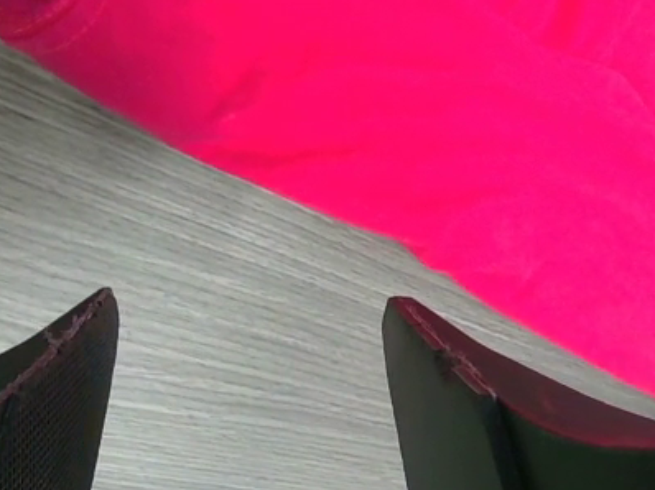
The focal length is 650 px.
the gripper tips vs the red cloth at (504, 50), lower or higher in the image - lower
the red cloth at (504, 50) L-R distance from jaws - 9 centimeters right
